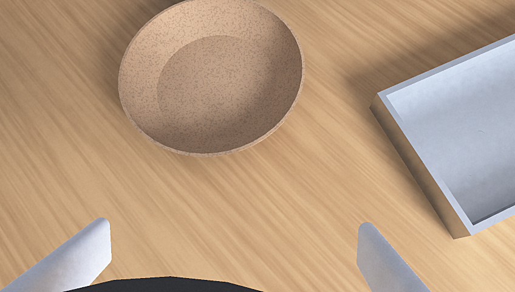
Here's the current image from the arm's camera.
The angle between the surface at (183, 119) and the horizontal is 0°.
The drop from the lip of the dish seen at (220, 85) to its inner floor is 2.1 centimetres.
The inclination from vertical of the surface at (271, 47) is 50°.
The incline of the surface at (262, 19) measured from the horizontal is 55°.
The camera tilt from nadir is 21°.
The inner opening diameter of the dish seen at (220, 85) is 12.0 centimetres.
